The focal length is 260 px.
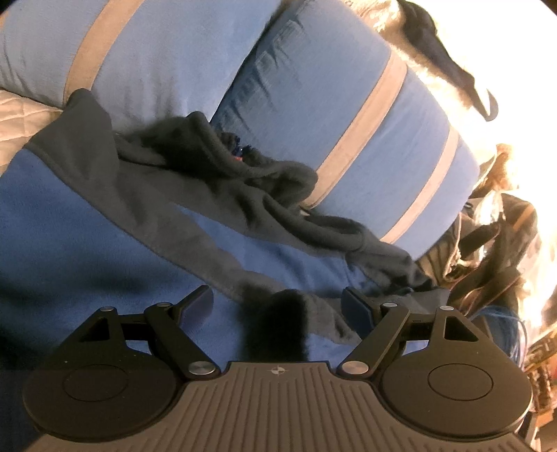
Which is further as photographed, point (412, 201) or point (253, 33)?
point (412, 201)

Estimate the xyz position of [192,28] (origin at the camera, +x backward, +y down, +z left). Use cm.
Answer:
(-21.4, -23.7, 10.0)

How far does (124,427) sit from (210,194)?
0.911 ft

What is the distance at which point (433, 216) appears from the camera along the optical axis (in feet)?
1.595

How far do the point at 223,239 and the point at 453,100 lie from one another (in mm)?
593

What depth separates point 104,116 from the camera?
7.31 inches

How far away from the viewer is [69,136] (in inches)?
5.93

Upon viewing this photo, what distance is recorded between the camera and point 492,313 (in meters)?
0.484

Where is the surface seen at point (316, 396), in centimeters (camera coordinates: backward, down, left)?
(-5.2, 3.9, -0.9)

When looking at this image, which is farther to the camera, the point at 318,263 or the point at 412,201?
the point at 412,201

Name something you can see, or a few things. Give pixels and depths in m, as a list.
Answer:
- blue fleece jacket (87,222): 0.152 m

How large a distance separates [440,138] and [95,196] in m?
0.527

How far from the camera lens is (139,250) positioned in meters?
0.176

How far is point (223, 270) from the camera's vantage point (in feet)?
0.724

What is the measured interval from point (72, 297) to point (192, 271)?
3.95 inches

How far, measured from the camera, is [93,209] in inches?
6.23

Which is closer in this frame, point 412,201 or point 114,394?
point 114,394

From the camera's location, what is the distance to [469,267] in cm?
52.4
